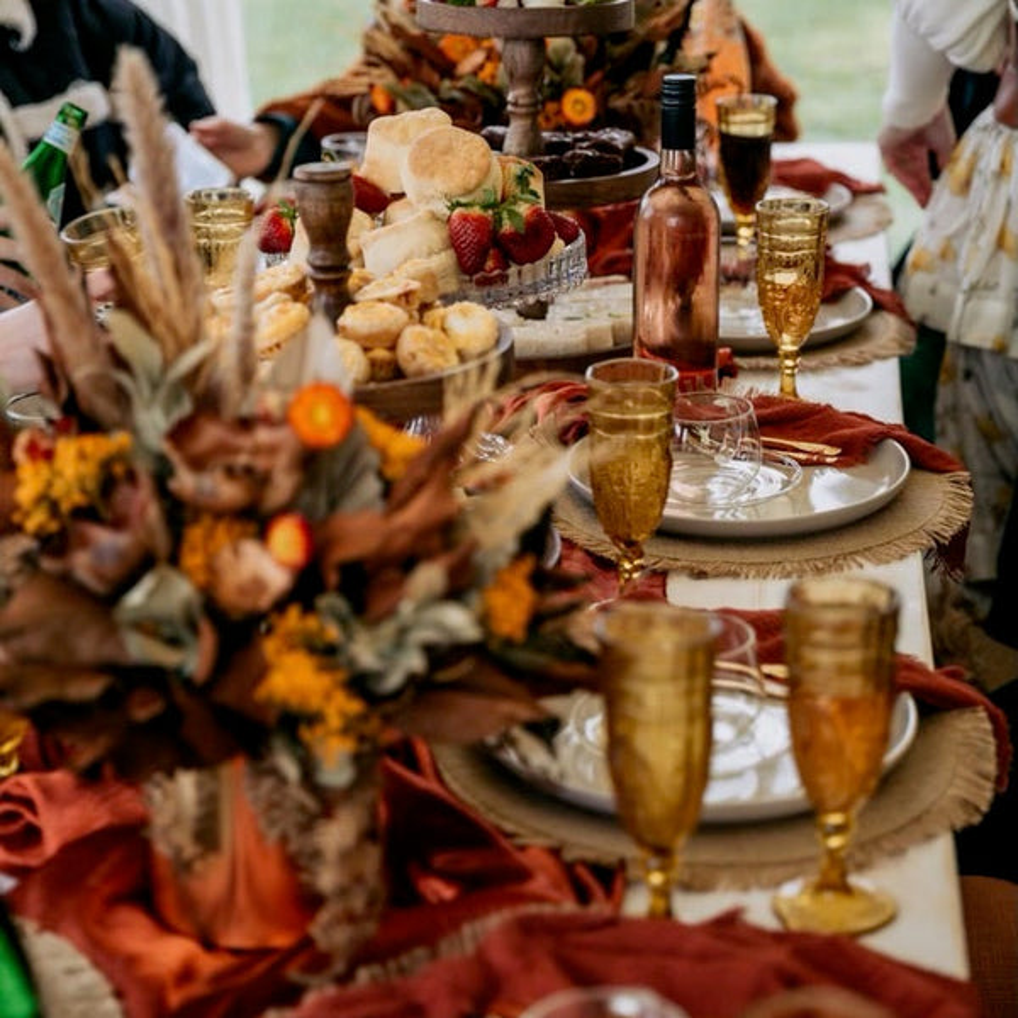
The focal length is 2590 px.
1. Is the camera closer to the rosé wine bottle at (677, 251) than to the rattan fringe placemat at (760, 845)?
no
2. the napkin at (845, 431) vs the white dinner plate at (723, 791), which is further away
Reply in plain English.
Farther: the napkin
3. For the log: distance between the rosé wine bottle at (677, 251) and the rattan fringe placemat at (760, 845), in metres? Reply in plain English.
Just about 0.91 m.
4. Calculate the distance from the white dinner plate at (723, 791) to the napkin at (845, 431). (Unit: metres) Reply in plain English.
0.67 m
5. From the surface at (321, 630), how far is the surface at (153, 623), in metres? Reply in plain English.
My estimate is 0.10 m.
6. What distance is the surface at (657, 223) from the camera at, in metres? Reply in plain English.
Roughly 2.44 m.
